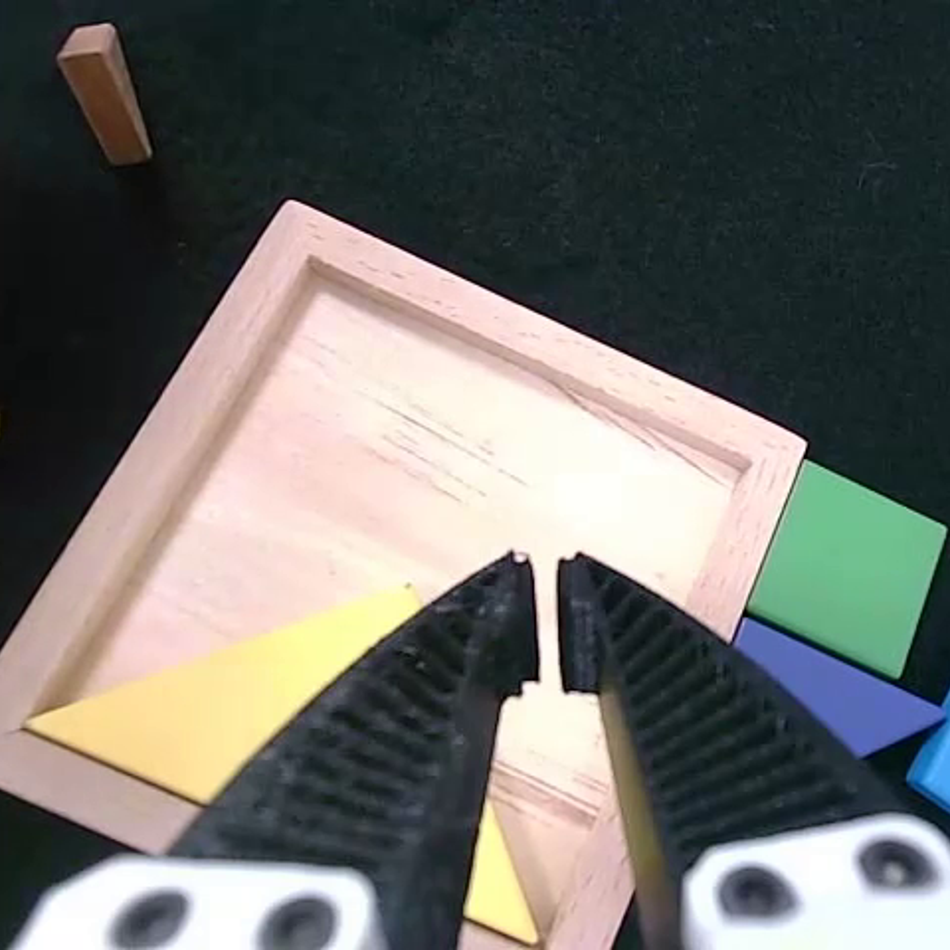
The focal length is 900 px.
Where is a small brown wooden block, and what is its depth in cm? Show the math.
Position in the image: (103, 90)
Edge pixels: (77, 105), (134, 88)
Apparent size = sqrt((134 - 77)^2 + (105 - 88)^2) = 59 px
Actual size: about 1.1 cm
Distance = focal length * actual size / apparent size = 900 * 1.1 / 59 = 16.8 cm
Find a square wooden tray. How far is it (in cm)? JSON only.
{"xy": [543, 353], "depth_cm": 19.0}
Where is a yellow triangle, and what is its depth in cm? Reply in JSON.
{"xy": [285, 681], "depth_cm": 16.5}
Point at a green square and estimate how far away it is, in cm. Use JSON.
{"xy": [852, 563], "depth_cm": 18.7}
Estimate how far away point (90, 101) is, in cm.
17.2
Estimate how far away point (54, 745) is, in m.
0.158
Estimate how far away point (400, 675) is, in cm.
10.3
